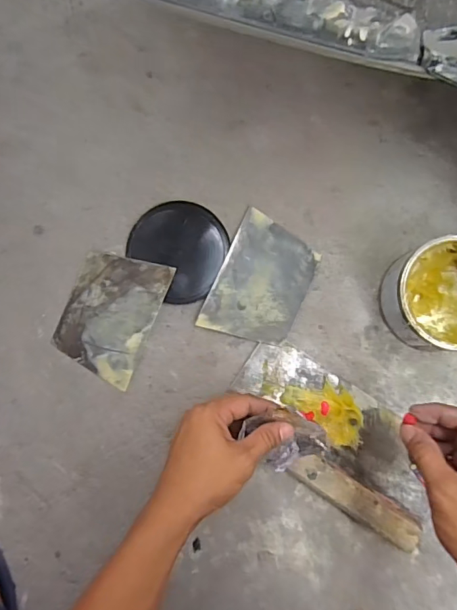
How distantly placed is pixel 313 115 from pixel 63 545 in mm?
559

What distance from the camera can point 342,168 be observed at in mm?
539

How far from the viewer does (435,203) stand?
534 millimetres

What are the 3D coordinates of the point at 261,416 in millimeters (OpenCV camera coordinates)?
(29, 100, 417)

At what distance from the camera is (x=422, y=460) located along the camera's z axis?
14.15 inches

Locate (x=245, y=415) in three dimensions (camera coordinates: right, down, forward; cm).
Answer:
(1.5, 9.9, 41.6)

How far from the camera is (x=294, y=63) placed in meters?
0.548

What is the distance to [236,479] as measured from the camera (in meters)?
0.376

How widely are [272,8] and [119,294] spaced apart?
0.323 m

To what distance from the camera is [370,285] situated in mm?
524

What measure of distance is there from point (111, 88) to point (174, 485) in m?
0.445

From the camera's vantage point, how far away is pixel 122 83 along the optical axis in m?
0.546

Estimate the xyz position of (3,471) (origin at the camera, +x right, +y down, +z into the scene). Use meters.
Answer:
(-0.247, 0.183, 0.512)

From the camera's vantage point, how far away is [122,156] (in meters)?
0.534

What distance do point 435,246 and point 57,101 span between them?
453mm

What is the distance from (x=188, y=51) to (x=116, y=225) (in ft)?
0.739

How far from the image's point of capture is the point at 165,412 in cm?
51.3

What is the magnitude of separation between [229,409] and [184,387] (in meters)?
0.121
